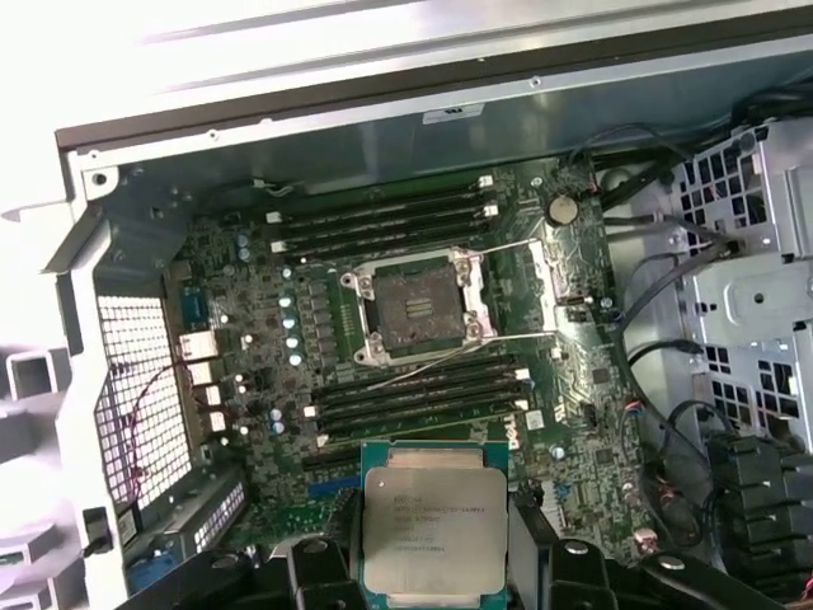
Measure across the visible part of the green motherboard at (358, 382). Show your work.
True size ≈ 28.2 cm
Opposite edges: (222, 396), (611, 357)
Size in pixels = √((611 − 222)² + (396 − 357)²) = 391 px
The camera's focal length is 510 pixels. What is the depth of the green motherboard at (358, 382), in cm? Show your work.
Distance = focal length × true size / size in pixels = 510 × 28.2 / 391 = 36.8 cm
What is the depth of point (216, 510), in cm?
29.8
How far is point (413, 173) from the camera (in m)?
0.354
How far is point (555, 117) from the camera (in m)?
0.280
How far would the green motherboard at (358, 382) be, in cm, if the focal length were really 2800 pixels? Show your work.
Distance = focal length × true size / size in pixels = 2800 × 28.2 / 391 = 201.9 cm
